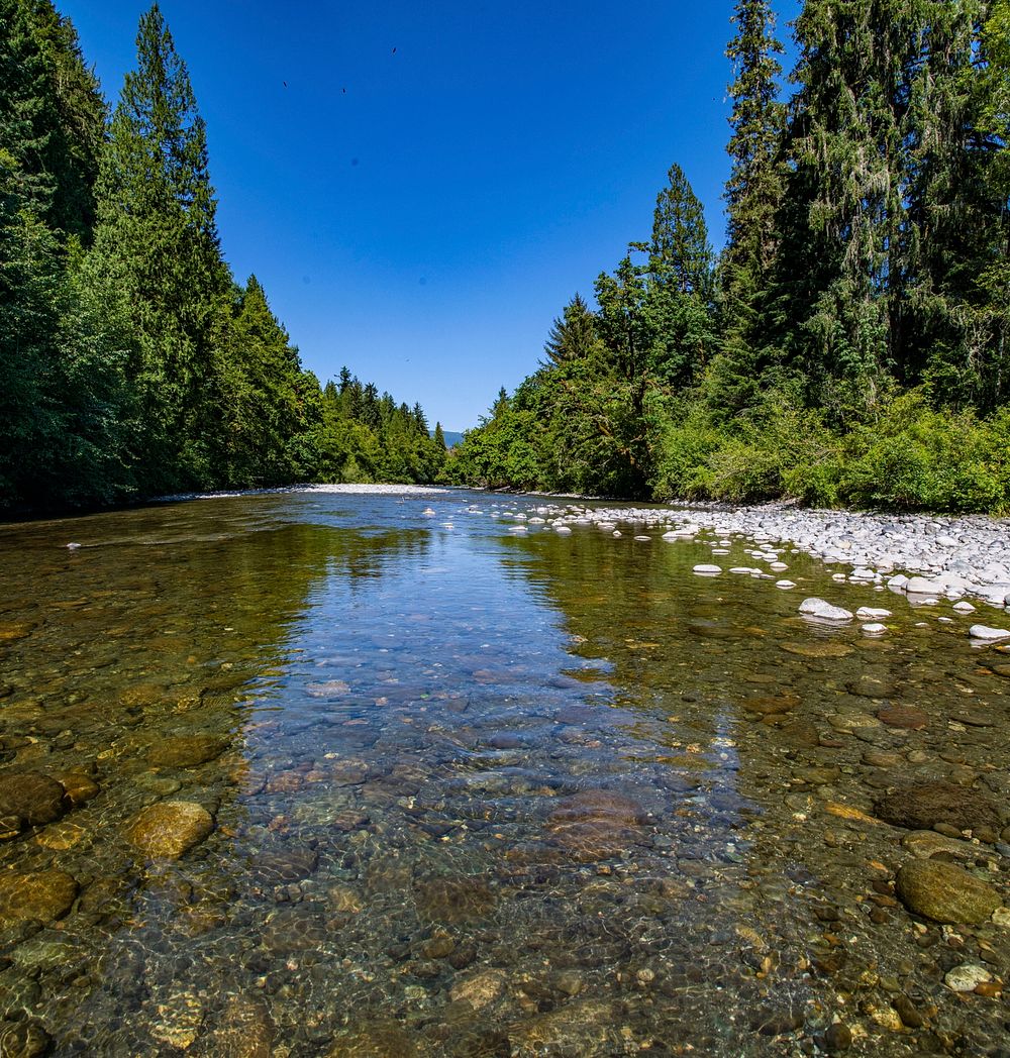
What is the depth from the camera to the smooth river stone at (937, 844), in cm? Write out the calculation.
Edge pixels: (901, 841), (974, 849)
Physical span across the line of sight ≈ 31.1 cm
Span in pixels = √((974 - 901)² + (849 - 841)²) = 73 px
Focal length ≈ 580 px
Distance = focal length × physical span / span in pixels = 580 × 31.1 / 73 = 247.1 cm
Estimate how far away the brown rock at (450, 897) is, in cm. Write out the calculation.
Edge pixels: (415, 899), (496, 902)
Physical span across the line of sight ≈ 30.3 cm
Span in pixels = √((496 - 415)² + (902 - 899)²) = 81 px
Distance = focal length × physical span / span in pixels = 580 × 30.3 / 81 = 217.0 cm
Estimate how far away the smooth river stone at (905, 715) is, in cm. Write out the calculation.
Edge pixels: (877, 714), (927, 719)
Physical span across the line of sight ≈ 31.7 cm
Span in pixels = √((927 - 877)² + (719 - 714)²) = 50 px
Distance = focal length × physical span / span in pixels = 580 × 31.7 / 50 = 367.7 cm
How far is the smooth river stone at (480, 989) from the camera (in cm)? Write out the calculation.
Edge pixels: (451, 1001), (504, 980)
Physical span across the line of sight ≈ 17.2 cm
Span in pixels = √((504 - 451)² + (1001 - 980)²) = 57 px
Distance = focal length × physical span / span in pixels = 580 × 17.2 / 57 = 175.0 cm
